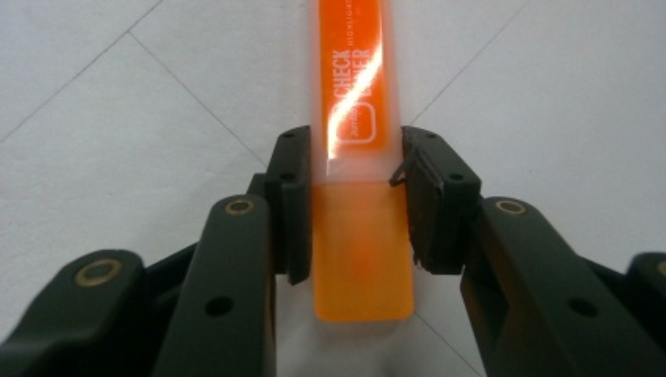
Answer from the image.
| closer one (the spot at 189,38, the orange highlighter @ 354,77) | The orange highlighter @ 354,77 |
| the spot at 65,253 depth from viewpoint | 10.6cm |
| range the spot at 170,51 to the orange highlighter @ 354,77 | 6.8cm |
| the spot at 137,128 depth value | 11.1cm |
| the spot at 333,336 camera depth | 10.2cm |
| d(the spot at 137,128, the spot at 65,253) | 4.5cm |
| sensor-to-spot at 583,99 distance | 11.2cm |
| depth reading for the spot at 596,123 | 11.1cm |
